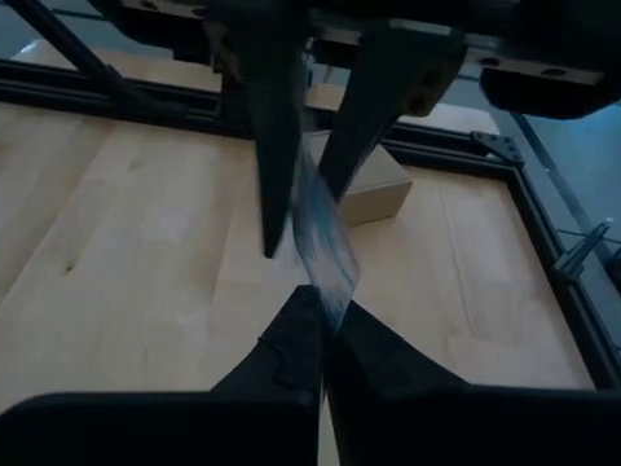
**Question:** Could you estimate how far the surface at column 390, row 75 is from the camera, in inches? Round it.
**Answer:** 5 in

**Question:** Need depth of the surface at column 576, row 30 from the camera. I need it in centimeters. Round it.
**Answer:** 12 cm

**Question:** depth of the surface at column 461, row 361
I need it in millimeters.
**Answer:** 377 mm

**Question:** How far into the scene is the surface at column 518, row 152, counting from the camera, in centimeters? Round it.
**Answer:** 59 cm

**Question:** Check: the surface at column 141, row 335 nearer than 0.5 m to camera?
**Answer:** yep

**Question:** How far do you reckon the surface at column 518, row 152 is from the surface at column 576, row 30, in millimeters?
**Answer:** 521 mm

